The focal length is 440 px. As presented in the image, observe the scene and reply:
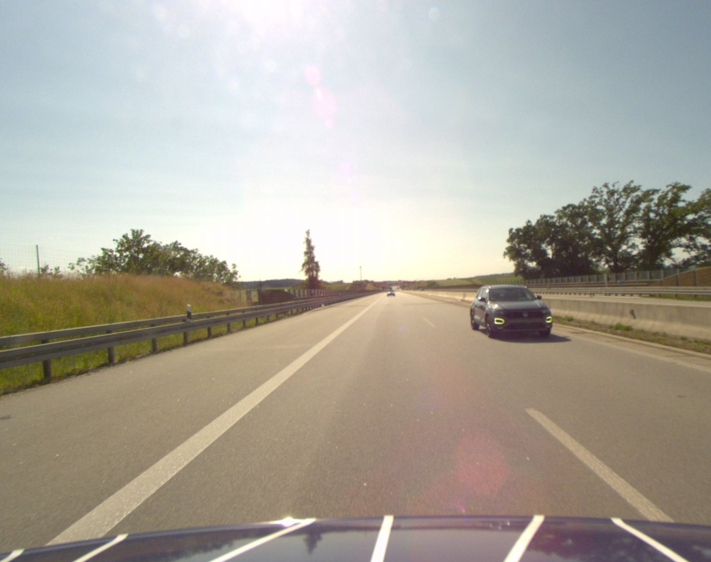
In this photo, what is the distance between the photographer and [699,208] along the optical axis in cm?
5410

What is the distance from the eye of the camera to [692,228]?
189 feet

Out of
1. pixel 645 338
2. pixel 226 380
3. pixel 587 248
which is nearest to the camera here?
pixel 226 380

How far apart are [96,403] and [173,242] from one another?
72151mm

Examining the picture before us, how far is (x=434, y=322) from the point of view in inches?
773

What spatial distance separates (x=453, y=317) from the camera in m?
22.0

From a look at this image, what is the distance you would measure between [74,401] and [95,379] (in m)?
2.16

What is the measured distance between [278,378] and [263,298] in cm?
2048

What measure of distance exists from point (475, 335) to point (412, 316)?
988 centimetres

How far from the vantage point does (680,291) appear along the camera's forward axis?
98.4 feet

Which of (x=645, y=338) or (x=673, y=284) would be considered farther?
(x=673, y=284)

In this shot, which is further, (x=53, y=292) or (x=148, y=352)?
(x=53, y=292)

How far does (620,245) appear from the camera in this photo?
66851mm

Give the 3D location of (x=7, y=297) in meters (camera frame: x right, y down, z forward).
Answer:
(-10.63, 0.53, 14.55)

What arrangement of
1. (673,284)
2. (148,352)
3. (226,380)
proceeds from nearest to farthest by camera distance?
1. (226,380)
2. (148,352)
3. (673,284)

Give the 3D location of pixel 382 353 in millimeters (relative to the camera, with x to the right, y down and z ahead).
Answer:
(723, 1885, 11310)

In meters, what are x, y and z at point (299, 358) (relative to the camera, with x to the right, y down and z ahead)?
(-1.35, 1.94, 11.21)

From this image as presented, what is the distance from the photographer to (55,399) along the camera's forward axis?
7.75 m

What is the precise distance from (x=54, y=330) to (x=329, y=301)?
3315 cm

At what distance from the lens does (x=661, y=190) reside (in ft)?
201

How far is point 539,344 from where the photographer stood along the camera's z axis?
449 inches

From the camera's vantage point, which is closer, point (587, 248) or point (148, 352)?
point (148, 352)

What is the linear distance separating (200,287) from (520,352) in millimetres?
23303
